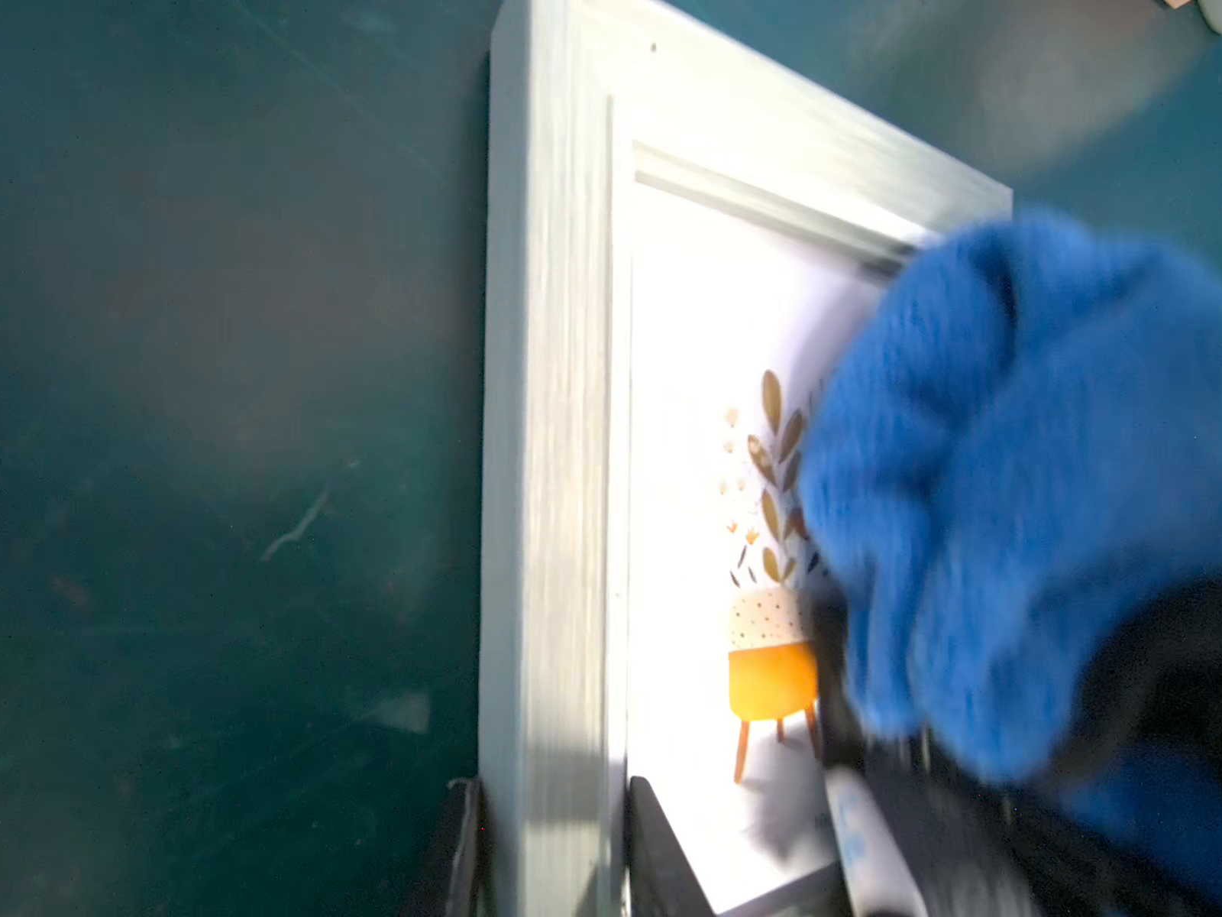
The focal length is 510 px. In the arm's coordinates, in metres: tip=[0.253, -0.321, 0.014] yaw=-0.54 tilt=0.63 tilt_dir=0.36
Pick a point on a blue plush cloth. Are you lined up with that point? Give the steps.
Blue plush cloth: at (1034, 475)
Spot straight below the gripper: (553, 766)
Offset right in the picture: about 0.071 m
Offset up in the picture: about 0.051 m
Picture right, in the arm's axes = (cos(yaw), sin(yaw)) = (cos(-0.54), sin(-0.54)) = (0.858, -0.514)
Picture up, in the arm's axes = (-sin(yaw), cos(yaw)) = (0.514, 0.858)
Move = offset right * picture right + offset up * picture up = 0.071 * (0.858, -0.514) + 0.051 * (0.514, 0.858) = (0.087, 0.007) m
New position = tip + move = (0.253, -0.321) + (0.087, 0.007) = (0.340, -0.314) m
Distance to move = sqrt(0.087^2 + 0.007^2) = 0.087 m
Lined up (within 0.02 m)? 0.087 >= 0.02, so no
